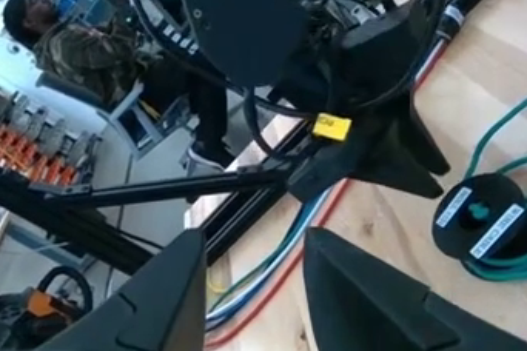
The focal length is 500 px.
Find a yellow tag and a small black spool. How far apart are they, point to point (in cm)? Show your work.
Yellow tag: at (330, 127), depth ≈ 31.9 cm
Small black spool: at (484, 199), depth ≈ 34.6 cm
Gap in the image plane ≈ 12.5 cm
Depth gap = 34.6 − 31.9 = 2.7 cm
Distance = √(gap in the image plane² + depth gap²) = √(12.5² + 2.7²) = 12.8 cm
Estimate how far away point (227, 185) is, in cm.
62.4
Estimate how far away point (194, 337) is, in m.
0.075
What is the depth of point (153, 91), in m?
2.558
